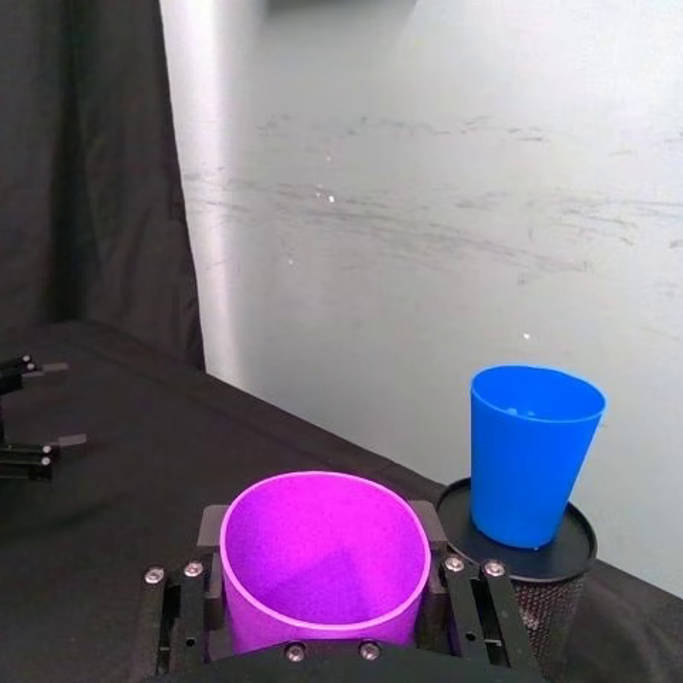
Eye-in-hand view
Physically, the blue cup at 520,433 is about 9.5 centimeters in length.
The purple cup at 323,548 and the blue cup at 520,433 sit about 13.8 centimeters from each other.
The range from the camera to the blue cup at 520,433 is 26.1 centimeters.
